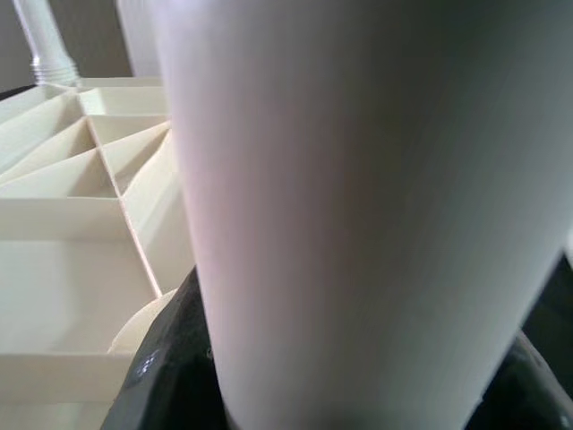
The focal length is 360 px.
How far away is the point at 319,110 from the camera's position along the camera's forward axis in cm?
4.1

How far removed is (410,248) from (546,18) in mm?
28

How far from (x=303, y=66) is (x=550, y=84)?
2.7 centimetres

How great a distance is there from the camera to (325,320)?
0.052m

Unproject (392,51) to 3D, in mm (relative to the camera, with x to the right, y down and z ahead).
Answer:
(11, -16, 37)

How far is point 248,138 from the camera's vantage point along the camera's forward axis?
0.045 meters

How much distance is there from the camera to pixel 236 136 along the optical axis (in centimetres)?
4.6

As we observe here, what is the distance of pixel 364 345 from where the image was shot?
54 millimetres

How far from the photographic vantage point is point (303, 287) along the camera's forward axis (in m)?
0.050

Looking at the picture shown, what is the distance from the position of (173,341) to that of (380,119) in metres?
0.048

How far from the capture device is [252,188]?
4.8 centimetres

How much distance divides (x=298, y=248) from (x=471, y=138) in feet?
0.081

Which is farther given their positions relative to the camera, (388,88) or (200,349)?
(200,349)

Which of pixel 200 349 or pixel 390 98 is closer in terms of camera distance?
pixel 390 98

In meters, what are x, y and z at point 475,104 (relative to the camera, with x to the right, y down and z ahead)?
(0.021, -0.012, 0.039)

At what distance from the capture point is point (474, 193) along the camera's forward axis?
43 mm

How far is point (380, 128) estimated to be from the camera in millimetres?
40

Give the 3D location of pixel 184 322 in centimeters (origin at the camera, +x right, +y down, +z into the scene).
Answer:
(-1.7, 2.0, 6.3)
